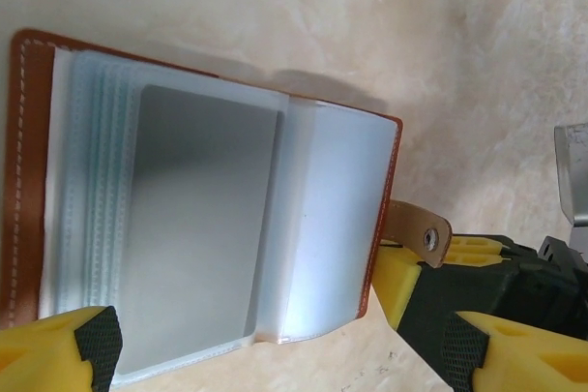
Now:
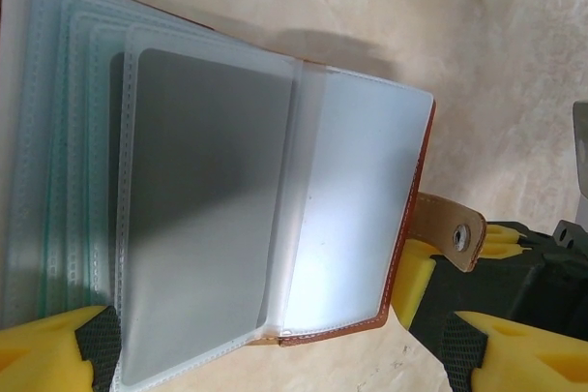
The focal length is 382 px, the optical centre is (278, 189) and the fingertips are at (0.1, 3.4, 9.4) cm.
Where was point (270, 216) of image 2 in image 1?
[258, 229]
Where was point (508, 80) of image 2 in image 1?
[492, 99]
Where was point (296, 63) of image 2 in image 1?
[282, 97]
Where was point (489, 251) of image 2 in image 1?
[470, 259]
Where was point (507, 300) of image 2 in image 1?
[485, 304]
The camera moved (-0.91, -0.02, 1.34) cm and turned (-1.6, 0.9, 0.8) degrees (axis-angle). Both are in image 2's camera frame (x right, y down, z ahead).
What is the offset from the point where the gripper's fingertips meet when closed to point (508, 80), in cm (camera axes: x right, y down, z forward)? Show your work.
Match in image 1: (492, 99)
Lens distortion: small
Without the rotation = (492, 99) rotated by (1.6, -0.9, -0.8) degrees = (484, 86)
Parallax in x = 484 - 508 = -24 px
Pixels from centre = 484 - 278 = 206 px
Depth = (focal length * move right - pixels from centre * move ahead) / parallax = (382 * (-0.91) - 206 * 1.34) / (-24) = (-347.62 - 276.04) / (-24) = -623.66 / (-24) = 26.0 cm
Right of the camera: about 15.8 cm
Down from the camera: about -7.5 cm
Offset = (right, down, depth) - fingertips = (15.8, -7.5, 26.0) - (0.1, 3.4, 9.4) = (15.7, -10.9, 16.6) cm
Between the fingers? no
